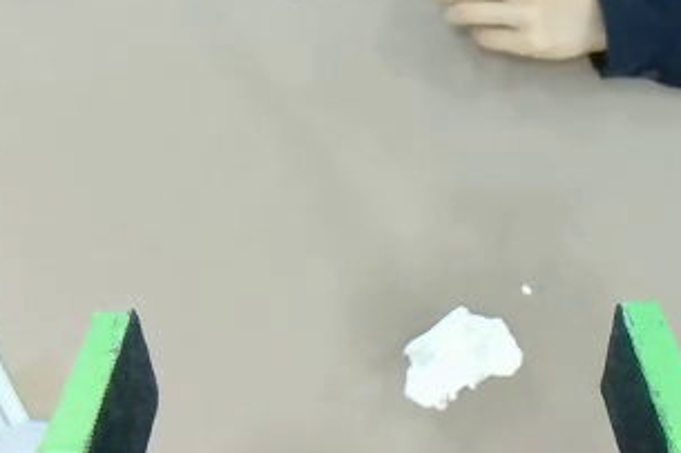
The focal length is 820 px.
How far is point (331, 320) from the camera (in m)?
0.561
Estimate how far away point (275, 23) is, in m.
0.601
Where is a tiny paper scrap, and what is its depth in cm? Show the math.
Position in the image: (472, 349)
Opposite edges: (404, 382), (508, 330)
Size in the image = sqrt((508 - 404)^2 + (382 - 330)^2) = 116 px
Physical size ≈ 8.1 cm
Distance from the camera = focal length * physical size / size in the image = 820 * 8.1 / 116 = 57.3 cm
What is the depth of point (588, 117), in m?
0.583
